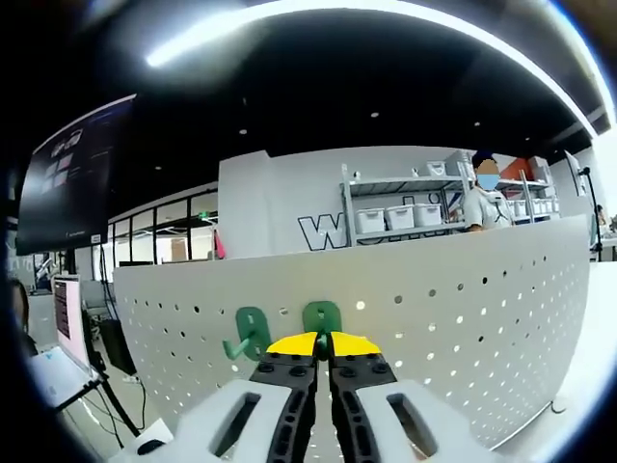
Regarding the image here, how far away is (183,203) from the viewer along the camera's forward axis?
3.348 m

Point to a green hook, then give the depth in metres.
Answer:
[321,316], 0.126 metres

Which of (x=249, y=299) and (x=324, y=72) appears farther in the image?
(x=324, y=72)

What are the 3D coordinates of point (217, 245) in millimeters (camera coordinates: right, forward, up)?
(-1311, 2346, -105)

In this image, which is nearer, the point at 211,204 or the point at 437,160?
the point at 437,160

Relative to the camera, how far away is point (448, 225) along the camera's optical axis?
7.224ft

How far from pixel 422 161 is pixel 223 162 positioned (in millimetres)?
3046

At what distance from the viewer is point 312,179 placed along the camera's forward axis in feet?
8.975

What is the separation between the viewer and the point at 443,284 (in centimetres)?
12.2

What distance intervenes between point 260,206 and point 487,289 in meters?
2.715

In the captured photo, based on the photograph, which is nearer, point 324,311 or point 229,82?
point 324,311

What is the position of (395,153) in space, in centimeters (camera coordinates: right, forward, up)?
(111.5, 271.8, 124.3)

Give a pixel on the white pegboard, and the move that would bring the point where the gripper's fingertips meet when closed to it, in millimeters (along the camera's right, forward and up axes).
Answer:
[463,328], offset (98, -10, -15)

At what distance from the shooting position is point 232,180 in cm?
266.5

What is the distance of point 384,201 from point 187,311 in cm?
280.6

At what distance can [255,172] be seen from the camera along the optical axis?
2.691 m

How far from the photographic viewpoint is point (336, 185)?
8.912 ft

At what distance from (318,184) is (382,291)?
2709 millimetres

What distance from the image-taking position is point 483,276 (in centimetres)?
11.8
